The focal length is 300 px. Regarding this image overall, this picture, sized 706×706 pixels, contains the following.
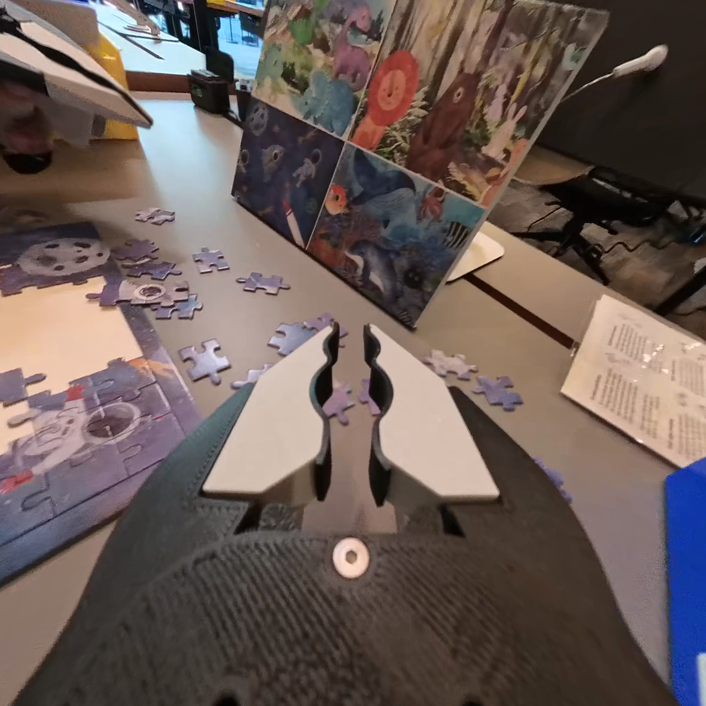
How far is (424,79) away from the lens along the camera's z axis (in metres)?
0.230

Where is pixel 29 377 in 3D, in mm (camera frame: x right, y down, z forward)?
(-205, 16, 188)

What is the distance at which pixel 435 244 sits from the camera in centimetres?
24.7

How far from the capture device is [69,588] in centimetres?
12.9

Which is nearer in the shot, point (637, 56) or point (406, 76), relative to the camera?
point (637, 56)

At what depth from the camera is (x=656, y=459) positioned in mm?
225

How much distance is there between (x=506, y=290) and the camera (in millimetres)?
349

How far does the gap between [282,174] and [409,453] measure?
351mm

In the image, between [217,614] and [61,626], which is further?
[61,626]

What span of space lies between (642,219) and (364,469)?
2.226m

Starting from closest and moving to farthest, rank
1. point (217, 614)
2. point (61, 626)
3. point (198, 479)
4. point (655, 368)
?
1. point (217, 614)
2. point (198, 479)
3. point (61, 626)
4. point (655, 368)

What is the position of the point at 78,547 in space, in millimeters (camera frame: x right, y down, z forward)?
(-128, 91, 139)

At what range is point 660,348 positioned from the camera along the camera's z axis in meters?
0.319

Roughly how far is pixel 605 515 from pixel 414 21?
0.378 m

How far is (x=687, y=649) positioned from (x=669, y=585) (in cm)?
3.3

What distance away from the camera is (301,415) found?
83 mm

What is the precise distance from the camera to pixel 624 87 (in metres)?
0.189

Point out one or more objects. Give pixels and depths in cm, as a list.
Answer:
- picture board (382,191): 26.6 cm
- cream board (57,336): 21.1 cm
